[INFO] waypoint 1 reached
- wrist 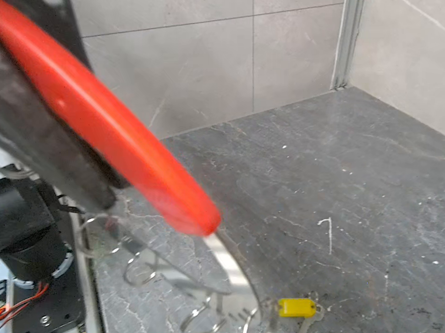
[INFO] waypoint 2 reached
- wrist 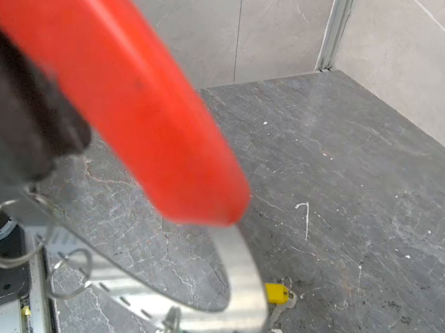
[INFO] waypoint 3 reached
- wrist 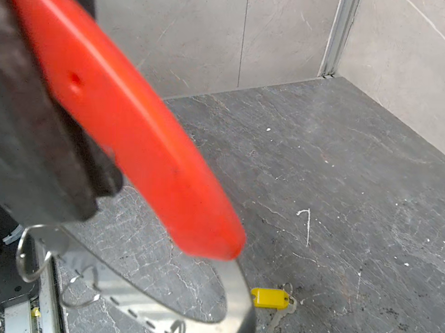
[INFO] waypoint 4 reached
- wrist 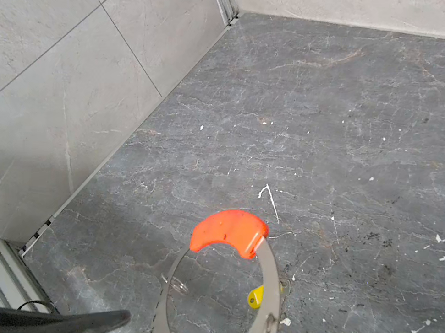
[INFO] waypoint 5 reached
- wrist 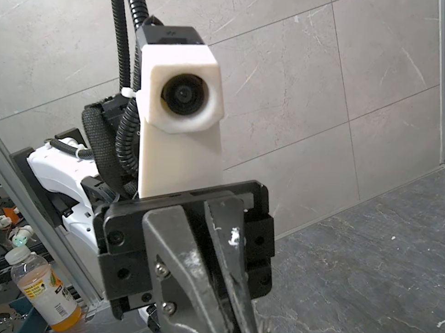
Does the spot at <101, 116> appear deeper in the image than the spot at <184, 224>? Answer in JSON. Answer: {"answer": true}
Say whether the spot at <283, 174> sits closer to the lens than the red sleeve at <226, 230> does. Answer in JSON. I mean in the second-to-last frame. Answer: {"answer": false}
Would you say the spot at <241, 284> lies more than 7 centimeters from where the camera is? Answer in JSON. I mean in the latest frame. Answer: {"answer": true}
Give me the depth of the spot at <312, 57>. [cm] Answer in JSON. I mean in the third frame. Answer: {"answer_cm": 86.1}
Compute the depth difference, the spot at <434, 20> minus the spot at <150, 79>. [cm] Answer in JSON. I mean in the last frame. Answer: {"answer_cm": 59.0}
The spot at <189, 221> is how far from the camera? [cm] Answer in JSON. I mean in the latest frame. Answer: {"answer_cm": 15.4}
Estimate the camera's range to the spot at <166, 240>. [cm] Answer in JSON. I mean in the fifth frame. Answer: {"answer_cm": 14.3}
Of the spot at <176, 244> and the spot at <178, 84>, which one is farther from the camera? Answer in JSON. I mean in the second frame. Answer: {"answer": "spot at <176, 244>"}
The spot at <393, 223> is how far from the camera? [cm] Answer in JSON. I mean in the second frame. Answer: {"answer_cm": 43.0}
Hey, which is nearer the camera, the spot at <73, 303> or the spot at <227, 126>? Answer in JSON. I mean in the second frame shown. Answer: {"answer": "spot at <73, 303>"}
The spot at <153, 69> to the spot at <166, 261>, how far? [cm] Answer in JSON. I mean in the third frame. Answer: {"answer_cm": 44.8}
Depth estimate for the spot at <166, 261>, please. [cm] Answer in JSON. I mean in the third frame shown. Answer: {"answer_cm": 38.1}
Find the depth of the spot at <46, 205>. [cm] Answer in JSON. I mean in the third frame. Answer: {"answer_cm": 7.5}
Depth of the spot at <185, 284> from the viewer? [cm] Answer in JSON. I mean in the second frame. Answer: {"answer_cm": 34.7}
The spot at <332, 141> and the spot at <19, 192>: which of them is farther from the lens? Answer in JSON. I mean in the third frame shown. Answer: {"answer": "spot at <332, 141>"}
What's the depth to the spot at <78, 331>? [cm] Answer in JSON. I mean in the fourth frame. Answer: {"answer_cm": 13.1}
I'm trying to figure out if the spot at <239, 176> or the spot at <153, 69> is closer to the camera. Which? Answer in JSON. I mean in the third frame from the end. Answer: {"answer": "spot at <239, 176>"}
